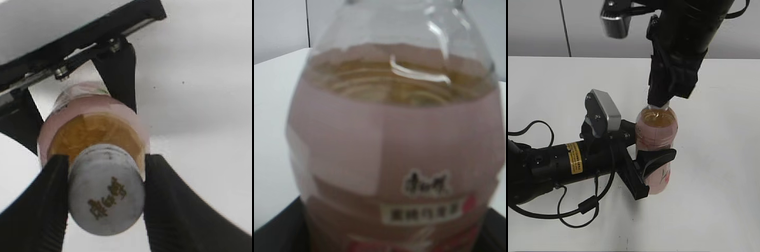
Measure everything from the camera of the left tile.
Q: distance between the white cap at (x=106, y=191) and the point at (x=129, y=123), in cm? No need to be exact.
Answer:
My estimate is 5cm.
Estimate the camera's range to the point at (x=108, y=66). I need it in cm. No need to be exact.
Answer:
Its depth is about 19cm.
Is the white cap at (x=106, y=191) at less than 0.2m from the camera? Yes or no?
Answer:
yes
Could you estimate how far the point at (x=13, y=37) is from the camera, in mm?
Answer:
It's about 103mm away.
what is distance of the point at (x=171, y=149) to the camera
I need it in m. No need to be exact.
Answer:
The depth is 0.34m.
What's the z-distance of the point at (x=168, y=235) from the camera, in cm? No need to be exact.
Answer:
The camera is 8cm from the point at (x=168, y=235).
